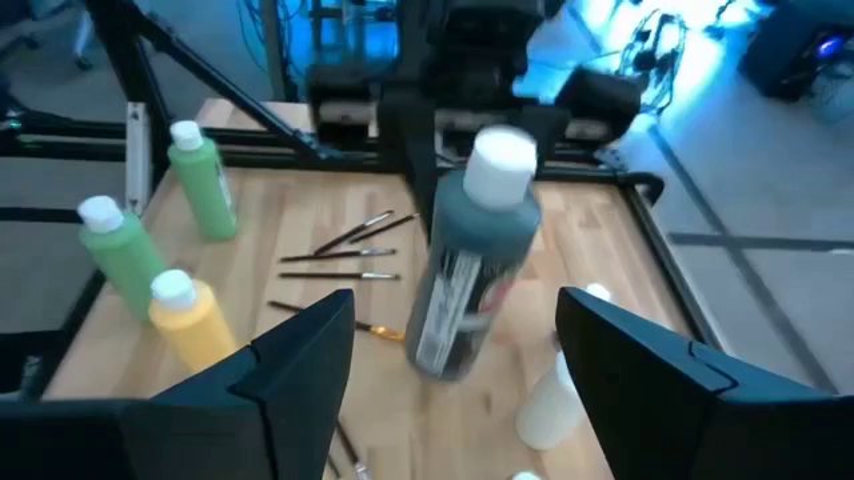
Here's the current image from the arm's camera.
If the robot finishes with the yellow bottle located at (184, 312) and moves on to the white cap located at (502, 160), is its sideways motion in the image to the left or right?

right

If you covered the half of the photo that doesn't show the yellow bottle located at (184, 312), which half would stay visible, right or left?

left

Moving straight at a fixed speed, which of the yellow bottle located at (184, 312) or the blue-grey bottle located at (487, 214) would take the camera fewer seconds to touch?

the blue-grey bottle

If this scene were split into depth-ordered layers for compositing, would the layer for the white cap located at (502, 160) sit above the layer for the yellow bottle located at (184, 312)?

yes

